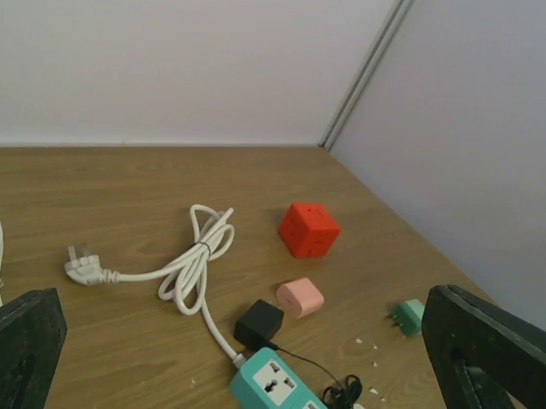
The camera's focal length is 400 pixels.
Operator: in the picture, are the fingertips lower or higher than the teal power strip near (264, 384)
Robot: Higher
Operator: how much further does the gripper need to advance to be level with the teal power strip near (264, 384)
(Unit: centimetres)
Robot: 17.7
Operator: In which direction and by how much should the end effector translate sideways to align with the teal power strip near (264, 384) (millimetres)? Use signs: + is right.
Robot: +23
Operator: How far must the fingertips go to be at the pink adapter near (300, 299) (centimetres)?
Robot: 41.4
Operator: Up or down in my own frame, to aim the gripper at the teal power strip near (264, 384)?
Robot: down
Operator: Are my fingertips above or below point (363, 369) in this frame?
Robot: Above
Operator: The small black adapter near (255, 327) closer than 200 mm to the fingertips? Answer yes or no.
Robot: No
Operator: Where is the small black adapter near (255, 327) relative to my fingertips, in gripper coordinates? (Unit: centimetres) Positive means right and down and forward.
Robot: (+1.6, +26.1, +23.6)
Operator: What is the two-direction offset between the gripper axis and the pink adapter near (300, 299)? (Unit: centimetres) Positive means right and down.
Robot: (+7.3, +27.9)
